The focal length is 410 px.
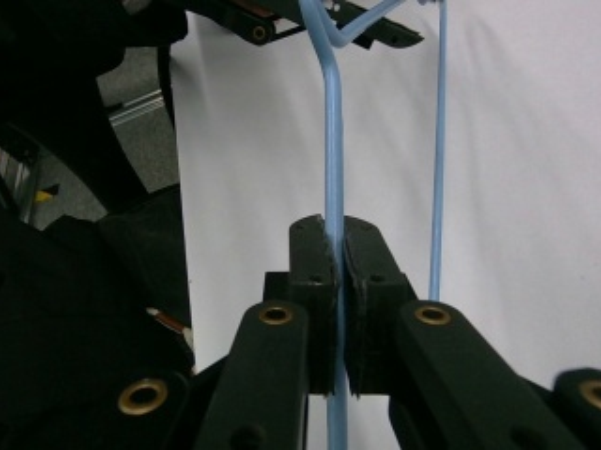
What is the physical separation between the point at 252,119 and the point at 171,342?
206 millimetres

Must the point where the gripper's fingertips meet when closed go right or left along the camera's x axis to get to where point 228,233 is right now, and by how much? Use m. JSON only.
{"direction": "left", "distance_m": 0.053}

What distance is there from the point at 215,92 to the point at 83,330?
213mm

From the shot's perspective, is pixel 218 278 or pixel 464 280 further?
pixel 218 278

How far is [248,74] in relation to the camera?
1.071 feet

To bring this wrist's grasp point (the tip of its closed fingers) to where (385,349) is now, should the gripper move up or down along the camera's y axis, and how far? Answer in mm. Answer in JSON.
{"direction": "down", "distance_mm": 17}

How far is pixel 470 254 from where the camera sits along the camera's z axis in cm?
20.8

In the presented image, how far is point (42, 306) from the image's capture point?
30.8 cm

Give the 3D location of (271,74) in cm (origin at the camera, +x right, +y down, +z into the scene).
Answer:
(-2.3, -11.8, 31.9)

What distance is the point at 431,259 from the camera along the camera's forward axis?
0.693 feet

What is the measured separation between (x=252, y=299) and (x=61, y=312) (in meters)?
0.183

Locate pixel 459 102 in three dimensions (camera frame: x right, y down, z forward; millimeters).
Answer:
(100, -77, 257)

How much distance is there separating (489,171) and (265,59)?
0.652 ft

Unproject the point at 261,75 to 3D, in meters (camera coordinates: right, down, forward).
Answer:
(-0.030, -0.118, 0.321)

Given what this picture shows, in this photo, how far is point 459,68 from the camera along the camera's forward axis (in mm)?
270

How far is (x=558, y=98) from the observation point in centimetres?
23.9

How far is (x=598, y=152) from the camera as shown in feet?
0.708

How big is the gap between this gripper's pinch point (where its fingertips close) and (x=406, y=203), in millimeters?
131

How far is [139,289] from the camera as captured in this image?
0.385 m

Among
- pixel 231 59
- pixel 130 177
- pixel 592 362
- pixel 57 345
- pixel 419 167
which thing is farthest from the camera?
pixel 130 177

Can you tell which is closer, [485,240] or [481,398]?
[481,398]

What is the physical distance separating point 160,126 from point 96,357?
1144mm

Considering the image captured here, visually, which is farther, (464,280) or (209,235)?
(209,235)

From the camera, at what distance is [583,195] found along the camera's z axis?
0.207 meters

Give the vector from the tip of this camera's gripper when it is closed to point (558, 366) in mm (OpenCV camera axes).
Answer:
(102, 54, 61)

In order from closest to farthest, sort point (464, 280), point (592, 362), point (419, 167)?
point (592, 362) → point (464, 280) → point (419, 167)

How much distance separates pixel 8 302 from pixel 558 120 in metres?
0.386
